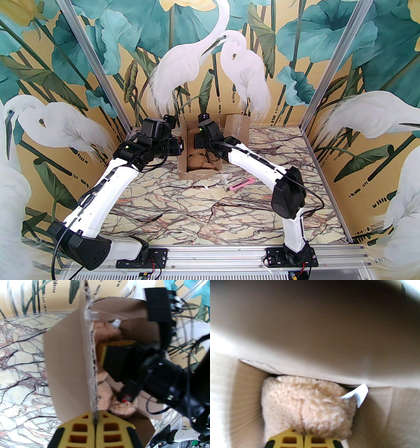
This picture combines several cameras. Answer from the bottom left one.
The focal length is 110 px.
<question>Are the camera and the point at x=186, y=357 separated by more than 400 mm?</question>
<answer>yes</answer>
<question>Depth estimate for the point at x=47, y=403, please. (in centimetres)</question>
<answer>About 32.8 cm from the camera.</answer>
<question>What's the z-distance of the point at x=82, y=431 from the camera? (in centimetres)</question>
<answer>Roughly 7.0 cm.</answer>
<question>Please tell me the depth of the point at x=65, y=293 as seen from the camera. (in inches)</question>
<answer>Close to 15.3 in.</answer>
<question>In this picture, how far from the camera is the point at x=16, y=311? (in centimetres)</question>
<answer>Its depth is about 37.2 cm.</answer>
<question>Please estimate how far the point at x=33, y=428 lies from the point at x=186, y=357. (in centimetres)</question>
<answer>Somewhere around 92.8 cm.</answer>
